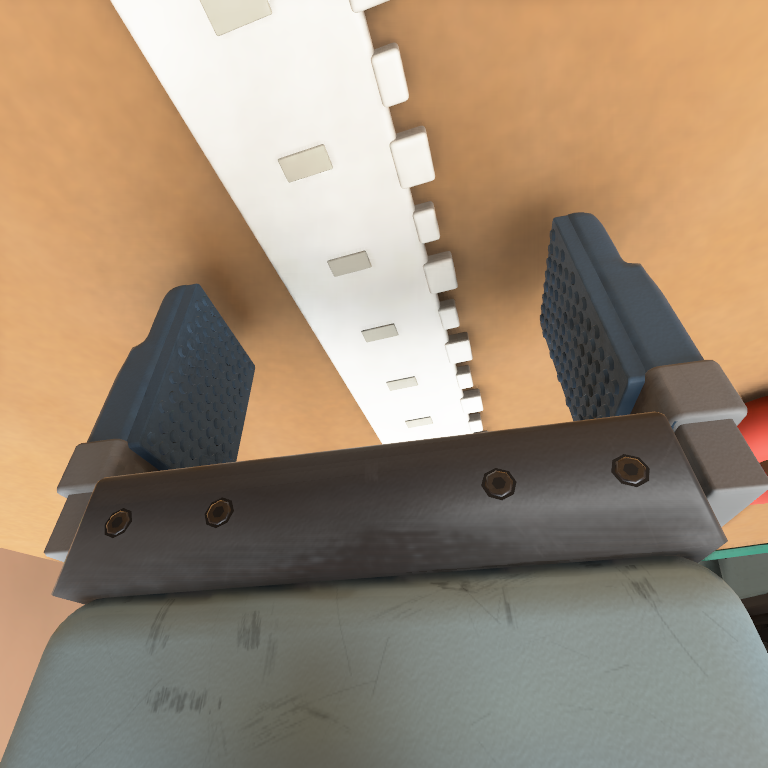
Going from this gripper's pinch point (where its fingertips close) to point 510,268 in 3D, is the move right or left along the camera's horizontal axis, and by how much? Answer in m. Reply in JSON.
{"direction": "right", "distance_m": 0.041}

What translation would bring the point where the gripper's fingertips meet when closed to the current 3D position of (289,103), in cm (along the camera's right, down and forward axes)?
(-1.9, -3.8, -3.4)

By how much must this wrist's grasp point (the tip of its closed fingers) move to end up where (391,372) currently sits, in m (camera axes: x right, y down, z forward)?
(0.004, 0.019, 0.041)

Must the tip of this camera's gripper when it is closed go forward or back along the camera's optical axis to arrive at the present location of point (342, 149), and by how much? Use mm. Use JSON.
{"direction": "back", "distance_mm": 26}

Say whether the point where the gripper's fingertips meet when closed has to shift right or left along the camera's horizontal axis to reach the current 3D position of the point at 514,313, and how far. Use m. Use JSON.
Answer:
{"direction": "right", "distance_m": 0.047}

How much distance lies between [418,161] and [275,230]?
0.140 ft

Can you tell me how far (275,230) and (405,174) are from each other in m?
0.04

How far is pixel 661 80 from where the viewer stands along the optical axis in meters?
0.10

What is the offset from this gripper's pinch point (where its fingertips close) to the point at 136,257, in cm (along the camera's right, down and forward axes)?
(-7.3, -1.4, 0.1)

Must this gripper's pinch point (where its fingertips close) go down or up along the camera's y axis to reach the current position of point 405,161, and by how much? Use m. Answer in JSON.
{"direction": "up", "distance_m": 0.030}

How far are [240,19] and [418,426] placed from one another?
15.6cm

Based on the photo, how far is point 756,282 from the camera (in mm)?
144

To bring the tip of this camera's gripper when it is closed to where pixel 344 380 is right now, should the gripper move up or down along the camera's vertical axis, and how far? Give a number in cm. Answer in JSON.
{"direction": "down", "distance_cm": 2.3}

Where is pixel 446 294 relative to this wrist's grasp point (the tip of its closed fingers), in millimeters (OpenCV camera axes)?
(22, -6, 16)

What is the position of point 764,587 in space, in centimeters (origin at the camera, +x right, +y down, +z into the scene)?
(68.7, 36.8, 78.4)

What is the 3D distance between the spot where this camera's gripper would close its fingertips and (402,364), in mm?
42

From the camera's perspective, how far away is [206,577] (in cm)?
6.2

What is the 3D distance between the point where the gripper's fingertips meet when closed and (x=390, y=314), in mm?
17

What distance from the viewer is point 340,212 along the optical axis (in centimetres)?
11.6

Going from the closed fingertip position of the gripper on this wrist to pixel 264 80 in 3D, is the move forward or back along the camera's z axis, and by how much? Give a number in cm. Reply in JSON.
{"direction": "back", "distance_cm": 3.8}
